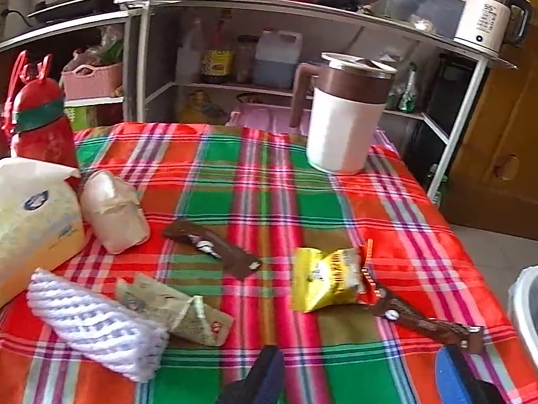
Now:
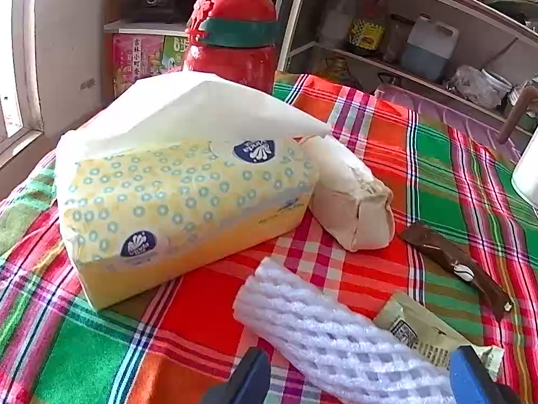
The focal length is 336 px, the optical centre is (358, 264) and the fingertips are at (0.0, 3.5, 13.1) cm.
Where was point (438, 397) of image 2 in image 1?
[126, 337]
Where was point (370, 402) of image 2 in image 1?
[90, 349]
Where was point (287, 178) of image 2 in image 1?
[53, 214]
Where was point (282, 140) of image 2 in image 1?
[54, 188]
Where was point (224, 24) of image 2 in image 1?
[26, 113]
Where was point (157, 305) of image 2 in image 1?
[1, 318]
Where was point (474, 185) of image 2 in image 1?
[257, 171]
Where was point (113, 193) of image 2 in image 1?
out of view
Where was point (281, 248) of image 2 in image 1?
[73, 265]
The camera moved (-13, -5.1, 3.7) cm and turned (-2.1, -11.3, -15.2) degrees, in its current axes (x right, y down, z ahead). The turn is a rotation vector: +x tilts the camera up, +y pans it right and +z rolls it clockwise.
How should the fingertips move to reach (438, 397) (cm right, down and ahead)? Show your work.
Match in image 1: (126, 337)
Lens distortion: too large to triangulate
Depth ≈ 12.6 cm
Right of the camera ≈ 3.3 cm
Down from the camera ≈ 5.4 cm
From the fingertips = (right, down, depth) - fingertips = (3.3, 5.4, 12.6) - (0.0, 3.5, 13.1) = (3.3, 1.9, -0.5) cm
Would the fingertips close on that exact spot? maybe
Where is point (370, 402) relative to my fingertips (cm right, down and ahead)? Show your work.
Match in image 1: (90, 349)
Lens distortion: too large to triangulate
Depth ≈ 12.7 cm
Right of the camera ≈ 0.5 cm
Down from the camera ≈ 5.6 cm
From the fingertips = (right, down, depth) - fingertips = (0.5, 5.6, 12.7) - (0.0, 3.5, 13.1) = (0.5, 2.1, -0.4) cm
Would the fingertips close on that exact spot? no
